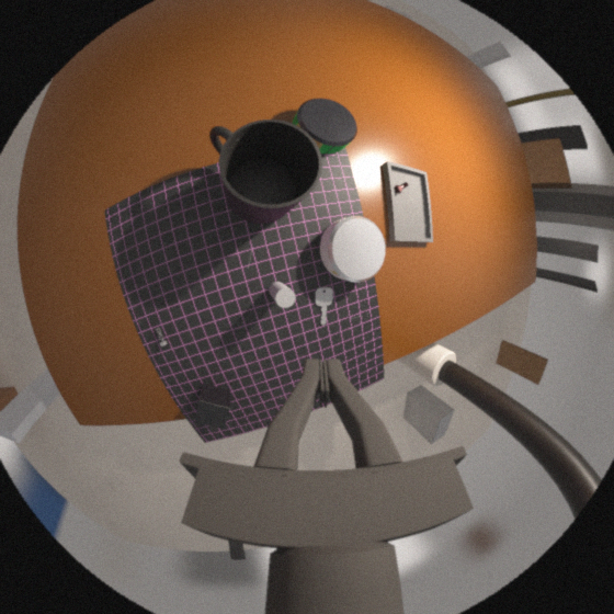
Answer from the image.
The camera is separated from the can at [353, 249] by 9.8 inches.
distance from the mug at [266, 168] to the cylinder at [282, 294] is roughly 6.4 inches
Checking the mug at [266, 168] against the key at [323, 300], the one with less depth is the mug.
In this image, the depth of the cube at [213, 406] is roughly 9.2 inches.
Measured from the camera, the spot at pixel [141, 375] is 9.3 inches away.
